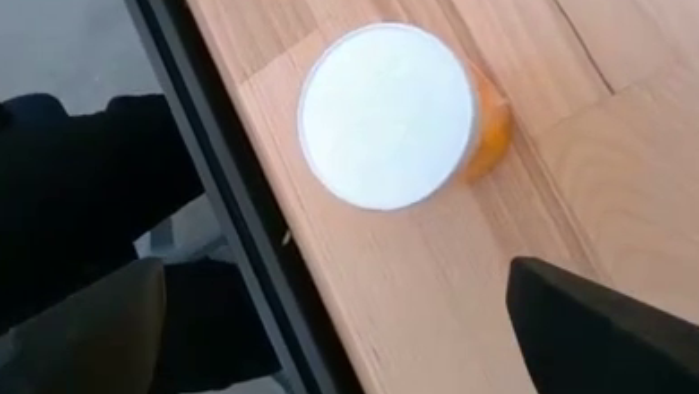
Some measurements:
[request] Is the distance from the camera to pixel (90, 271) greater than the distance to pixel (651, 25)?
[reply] yes
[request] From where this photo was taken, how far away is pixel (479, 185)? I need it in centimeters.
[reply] roughly 20.0cm
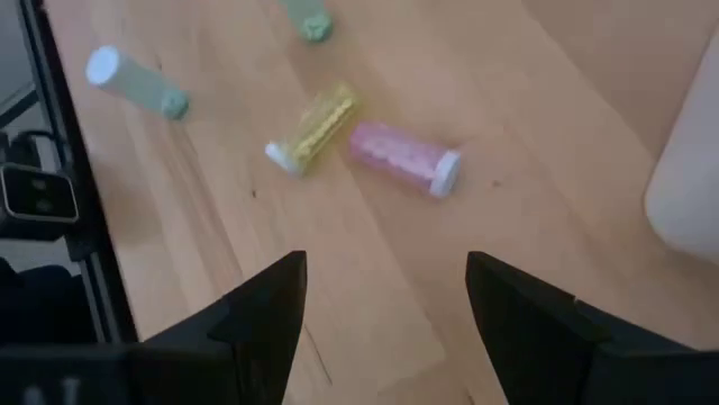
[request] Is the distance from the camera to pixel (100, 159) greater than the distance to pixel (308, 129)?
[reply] yes
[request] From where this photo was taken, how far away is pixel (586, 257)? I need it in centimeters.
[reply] roughly 18.6cm
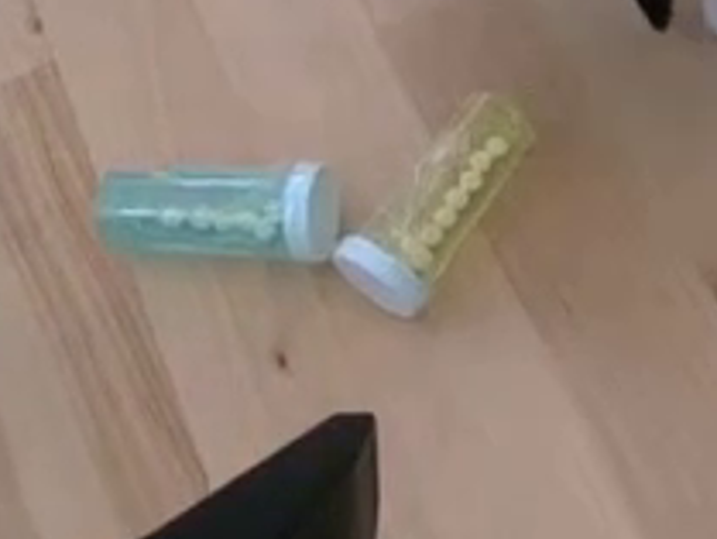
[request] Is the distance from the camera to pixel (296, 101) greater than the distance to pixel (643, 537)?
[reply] yes
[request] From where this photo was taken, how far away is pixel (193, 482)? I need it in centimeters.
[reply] roughly 30.3cm
